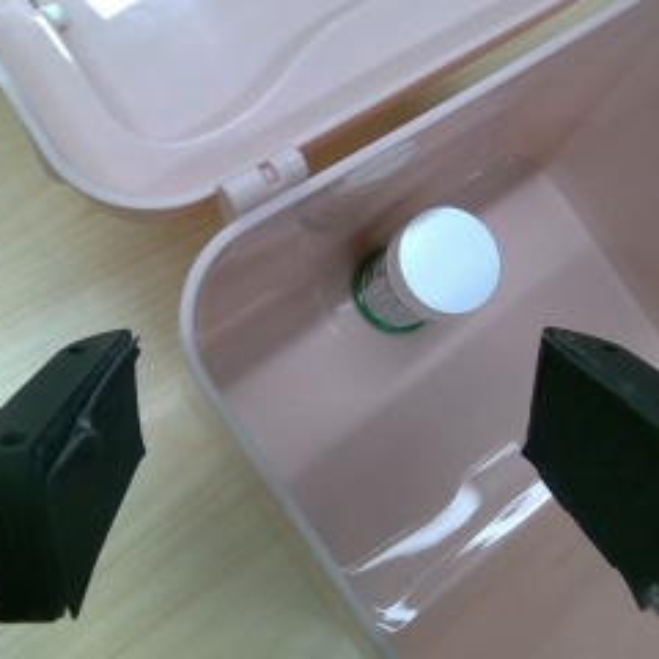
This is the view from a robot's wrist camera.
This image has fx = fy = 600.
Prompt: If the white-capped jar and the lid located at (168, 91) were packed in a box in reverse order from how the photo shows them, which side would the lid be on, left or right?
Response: right

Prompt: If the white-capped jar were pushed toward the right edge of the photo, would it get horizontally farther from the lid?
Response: yes

